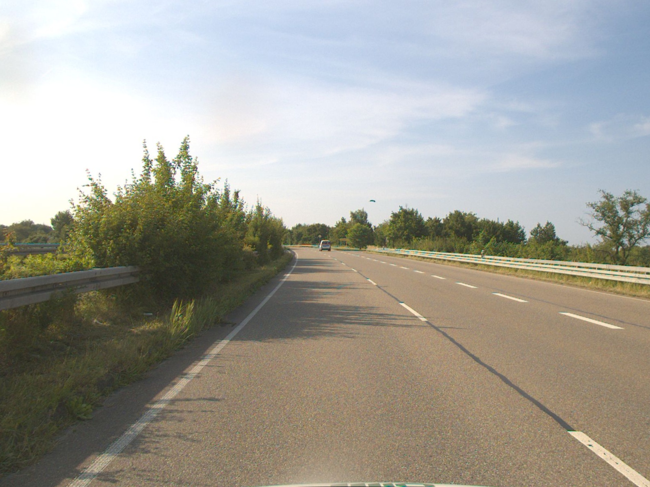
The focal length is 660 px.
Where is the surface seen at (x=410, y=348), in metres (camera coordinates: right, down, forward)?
(1.30, 1.53, 9.98)

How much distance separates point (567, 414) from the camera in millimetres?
6025

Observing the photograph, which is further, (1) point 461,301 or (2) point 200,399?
(1) point 461,301

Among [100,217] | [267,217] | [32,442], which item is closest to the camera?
[32,442]

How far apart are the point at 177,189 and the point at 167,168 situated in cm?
225

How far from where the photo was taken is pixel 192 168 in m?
15.3

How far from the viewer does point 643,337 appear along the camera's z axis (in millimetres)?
11616

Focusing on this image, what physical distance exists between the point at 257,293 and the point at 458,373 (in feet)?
41.9

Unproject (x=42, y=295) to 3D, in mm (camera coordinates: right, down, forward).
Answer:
(-3359, 585, 7920)

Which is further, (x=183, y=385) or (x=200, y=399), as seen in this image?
(x=183, y=385)

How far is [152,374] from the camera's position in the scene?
7729mm

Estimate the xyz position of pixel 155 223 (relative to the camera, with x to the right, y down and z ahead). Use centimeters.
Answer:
(-308, -35, 1206)

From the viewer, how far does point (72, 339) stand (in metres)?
8.52

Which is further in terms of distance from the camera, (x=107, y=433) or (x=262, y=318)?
(x=262, y=318)

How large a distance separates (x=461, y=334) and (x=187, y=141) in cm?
819

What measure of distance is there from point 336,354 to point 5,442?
5.29 metres

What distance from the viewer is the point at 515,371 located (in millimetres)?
8061

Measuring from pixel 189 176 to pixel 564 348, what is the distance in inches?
379

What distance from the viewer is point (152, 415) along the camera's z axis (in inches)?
234

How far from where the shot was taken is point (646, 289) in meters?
21.2

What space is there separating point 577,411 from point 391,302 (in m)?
11.6

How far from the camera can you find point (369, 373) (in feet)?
26.1

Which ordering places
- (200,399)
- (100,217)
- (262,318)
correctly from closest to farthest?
(200,399) < (100,217) < (262,318)
